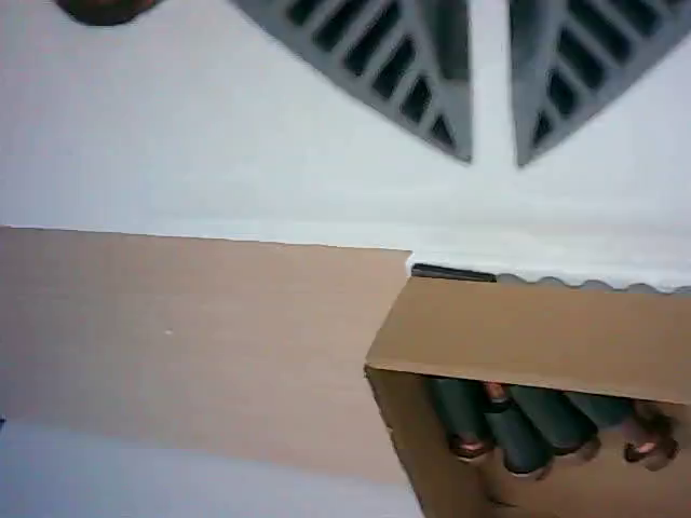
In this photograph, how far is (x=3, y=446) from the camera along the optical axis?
22.8 centimetres

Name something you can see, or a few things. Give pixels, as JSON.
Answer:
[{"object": "box", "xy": [540, 336]}]
